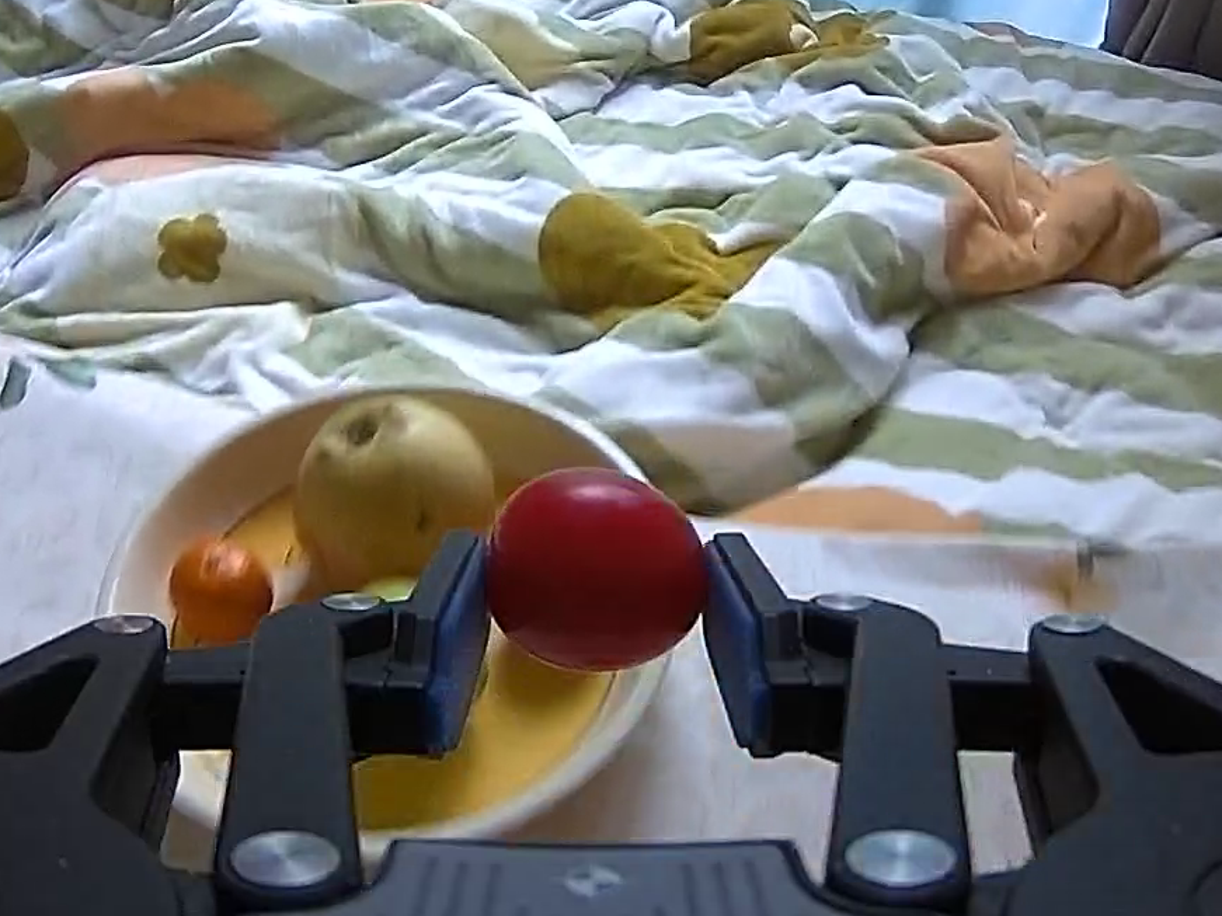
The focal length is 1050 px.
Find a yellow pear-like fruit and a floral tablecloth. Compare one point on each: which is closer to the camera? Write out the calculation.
Yellow pear-like fruit: at (393, 486), depth ≈ 33.1 cm
Floral tablecloth: at (14, 472), depth ≈ 41.8 cm
Compare the depths: 33.1 < 41.8
Closer: yellow pear-like fruit
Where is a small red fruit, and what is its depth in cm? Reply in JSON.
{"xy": [596, 570], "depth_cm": 13.1}
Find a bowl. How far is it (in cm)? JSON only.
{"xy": [141, 556], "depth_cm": 34.5}
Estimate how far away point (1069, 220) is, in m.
0.81
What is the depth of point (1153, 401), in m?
0.68
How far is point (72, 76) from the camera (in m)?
1.03
